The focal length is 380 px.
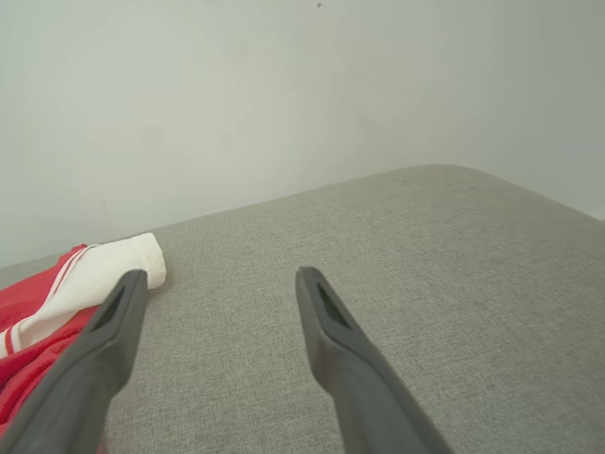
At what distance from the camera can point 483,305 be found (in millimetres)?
256

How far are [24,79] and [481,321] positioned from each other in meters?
0.57

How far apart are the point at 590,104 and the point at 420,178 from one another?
0.44 metres

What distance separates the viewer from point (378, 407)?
0.07 metres

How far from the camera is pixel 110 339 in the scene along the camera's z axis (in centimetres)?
7.6

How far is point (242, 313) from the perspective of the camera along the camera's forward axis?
26.2 centimetres

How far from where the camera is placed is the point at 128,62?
0.47 m

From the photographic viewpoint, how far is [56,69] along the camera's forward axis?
0.45 meters

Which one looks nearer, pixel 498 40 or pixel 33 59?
pixel 33 59

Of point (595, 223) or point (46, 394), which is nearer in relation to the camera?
point (46, 394)

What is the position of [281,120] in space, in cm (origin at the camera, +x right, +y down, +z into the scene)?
(-3.2, -15.7, 56.2)

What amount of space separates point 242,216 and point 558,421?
1.021ft

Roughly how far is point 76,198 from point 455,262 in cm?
50.8

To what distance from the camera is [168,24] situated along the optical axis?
0.47 m

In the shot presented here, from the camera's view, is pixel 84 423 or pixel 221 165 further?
pixel 221 165

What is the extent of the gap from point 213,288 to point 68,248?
398 mm

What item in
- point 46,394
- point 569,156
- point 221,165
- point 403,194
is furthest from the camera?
point 569,156

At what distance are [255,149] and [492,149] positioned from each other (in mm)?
394

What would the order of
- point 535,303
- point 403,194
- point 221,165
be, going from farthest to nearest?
1. point 221,165
2. point 403,194
3. point 535,303

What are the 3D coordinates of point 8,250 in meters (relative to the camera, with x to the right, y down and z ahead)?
(-0.464, 0.037, 0.518)

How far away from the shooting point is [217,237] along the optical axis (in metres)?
0.37

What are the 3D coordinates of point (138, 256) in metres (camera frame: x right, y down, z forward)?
(-0.126, 0.023, 0.272)

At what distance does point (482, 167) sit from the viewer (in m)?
0.69
